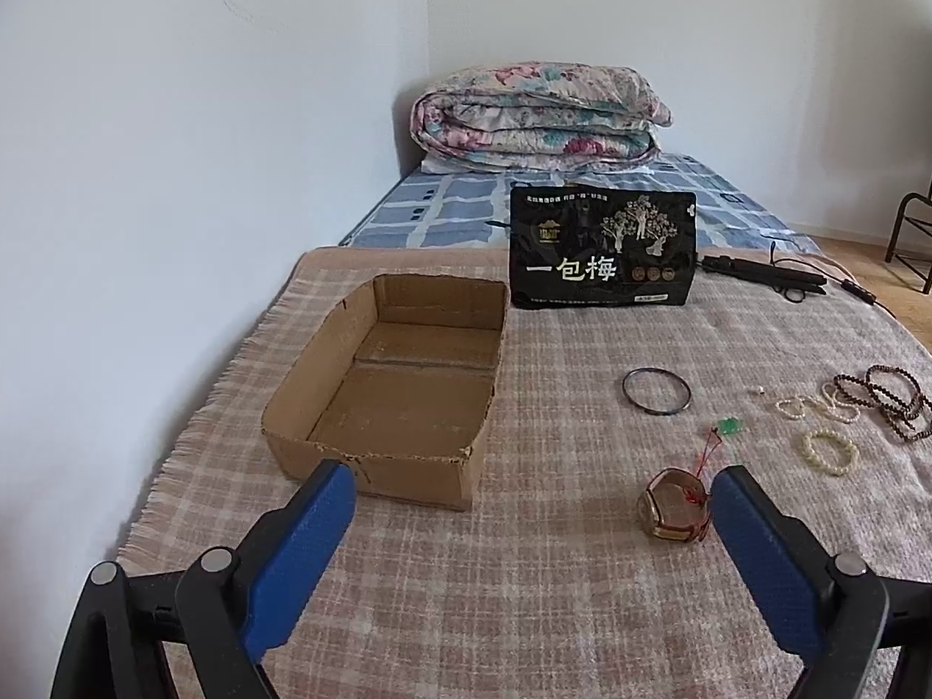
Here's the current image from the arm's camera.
The real-world width of the black snack bag at (603, 248) is close to 14.8 centimeters.
Between the empty cardboard box at (386, 384) and the folded quilt at (541, 112), the one lying at greater depth is the folded quilt.
Looking through the camera, the black snack bag at (603, 248) is about 54.3 centimeters away.
